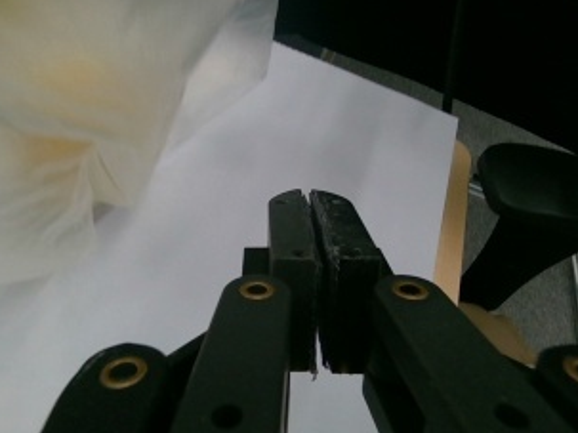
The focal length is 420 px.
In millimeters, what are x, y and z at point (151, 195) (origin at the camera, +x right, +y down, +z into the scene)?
(-114, -17, 337)

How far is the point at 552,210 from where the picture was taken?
39.7 cm

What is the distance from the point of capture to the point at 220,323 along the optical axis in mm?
67

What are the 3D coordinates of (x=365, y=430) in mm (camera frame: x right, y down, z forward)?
(52, 147, 286)

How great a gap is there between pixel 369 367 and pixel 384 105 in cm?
42.4

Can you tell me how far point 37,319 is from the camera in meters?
0.266

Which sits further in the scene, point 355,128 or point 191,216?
point 355,128

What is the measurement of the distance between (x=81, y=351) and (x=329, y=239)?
242mm

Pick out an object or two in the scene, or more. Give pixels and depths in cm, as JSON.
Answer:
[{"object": "black chair", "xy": [565, 191], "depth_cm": 41.5}]

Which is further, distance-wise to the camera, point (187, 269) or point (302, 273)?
point (187, 269)

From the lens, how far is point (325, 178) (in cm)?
39.4

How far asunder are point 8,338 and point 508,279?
0.529 metres

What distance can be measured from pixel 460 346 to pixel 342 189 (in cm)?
33.3

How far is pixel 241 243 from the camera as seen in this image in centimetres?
33.6

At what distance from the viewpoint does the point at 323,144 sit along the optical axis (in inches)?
16.37

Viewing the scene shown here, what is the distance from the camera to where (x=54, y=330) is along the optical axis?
0.265 metres

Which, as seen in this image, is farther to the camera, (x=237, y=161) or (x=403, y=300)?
(x=237, y=161)

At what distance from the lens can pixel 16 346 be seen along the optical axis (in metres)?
0.255
